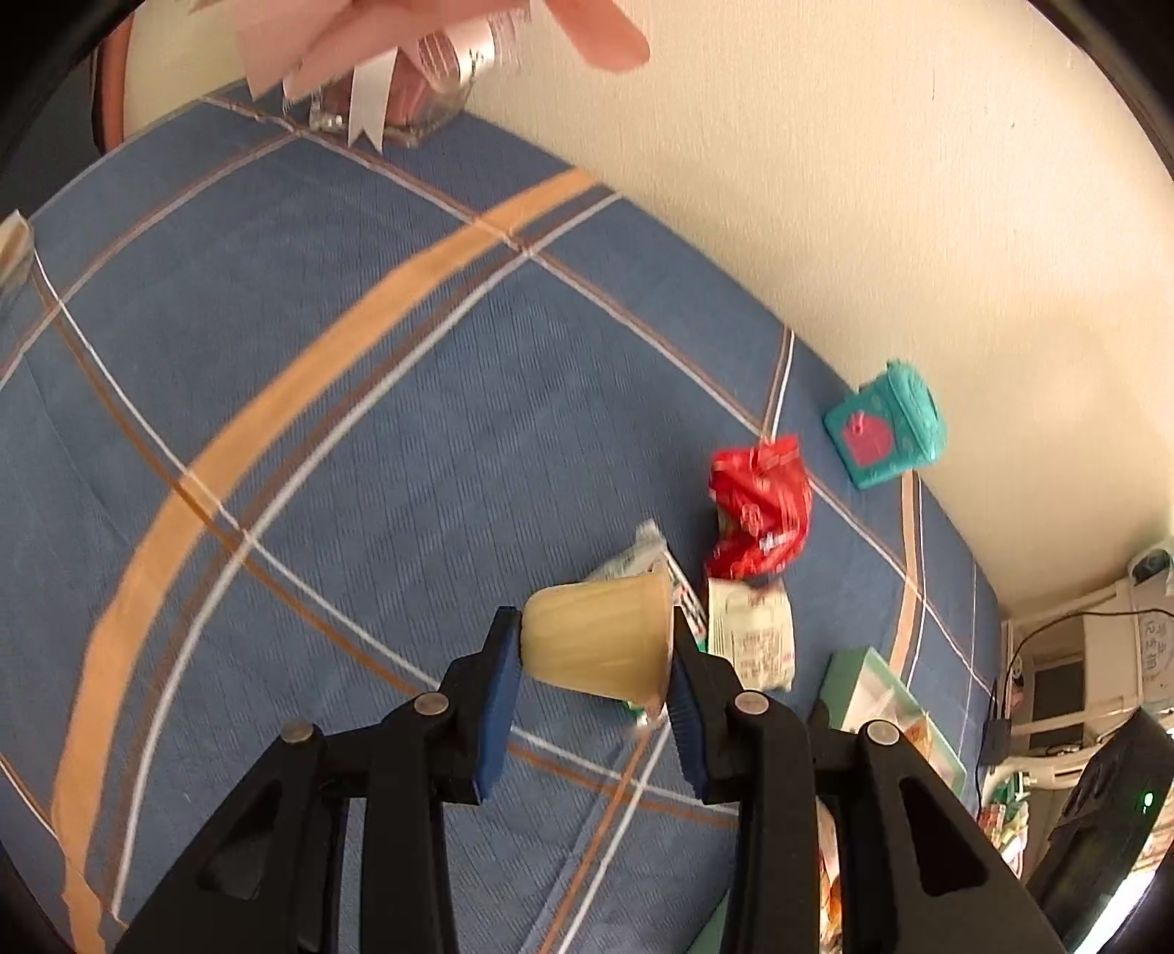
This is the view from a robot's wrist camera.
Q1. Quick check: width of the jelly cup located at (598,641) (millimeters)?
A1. 36

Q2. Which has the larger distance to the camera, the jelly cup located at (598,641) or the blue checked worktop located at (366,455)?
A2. blue checked worktop

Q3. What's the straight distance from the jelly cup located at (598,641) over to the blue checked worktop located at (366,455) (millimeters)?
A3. 131

